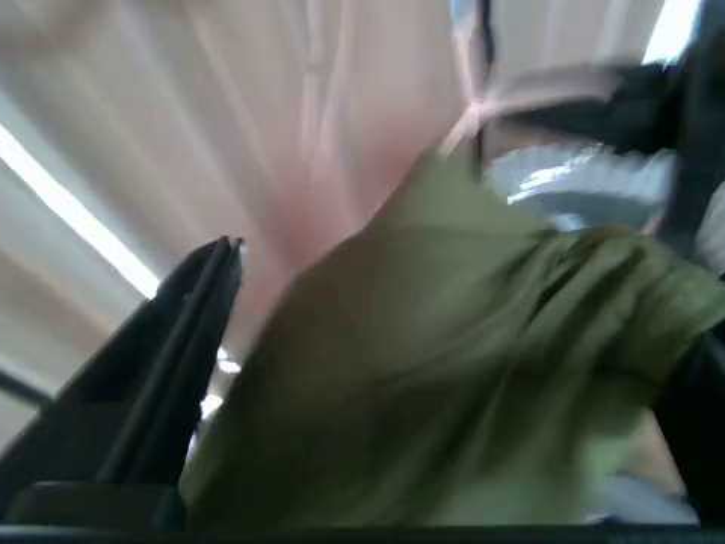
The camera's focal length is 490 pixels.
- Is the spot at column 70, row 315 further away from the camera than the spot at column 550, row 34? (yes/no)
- No
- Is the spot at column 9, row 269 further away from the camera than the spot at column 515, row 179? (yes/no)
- No
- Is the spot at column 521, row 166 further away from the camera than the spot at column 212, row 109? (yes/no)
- Yes
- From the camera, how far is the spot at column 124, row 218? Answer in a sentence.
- It's roughly 76.6 cm from the lens.
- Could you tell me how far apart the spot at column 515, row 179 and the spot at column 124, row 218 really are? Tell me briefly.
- Looks like 73.9 cm.
